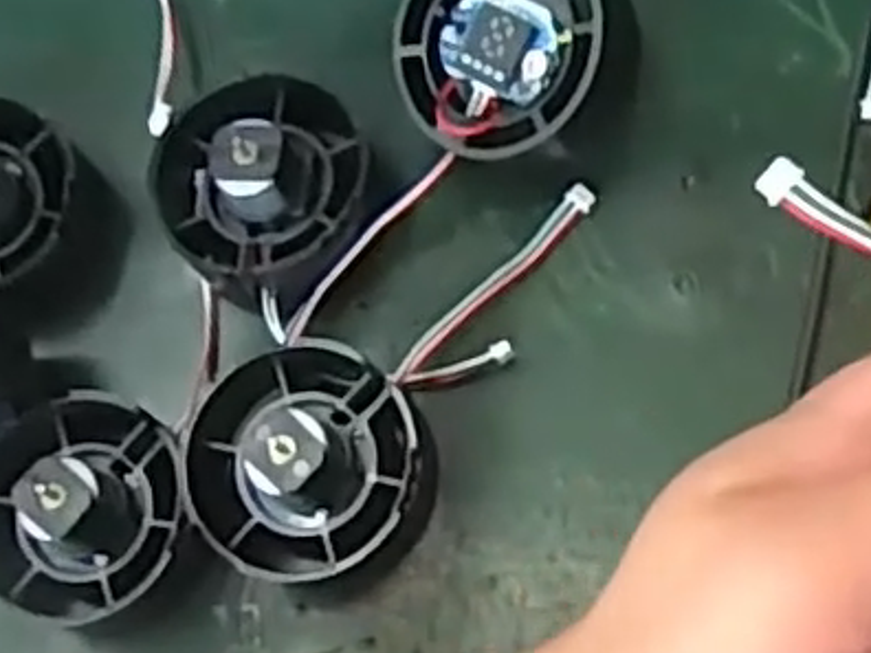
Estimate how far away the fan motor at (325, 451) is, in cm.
30.1
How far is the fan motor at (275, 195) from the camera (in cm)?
32.5
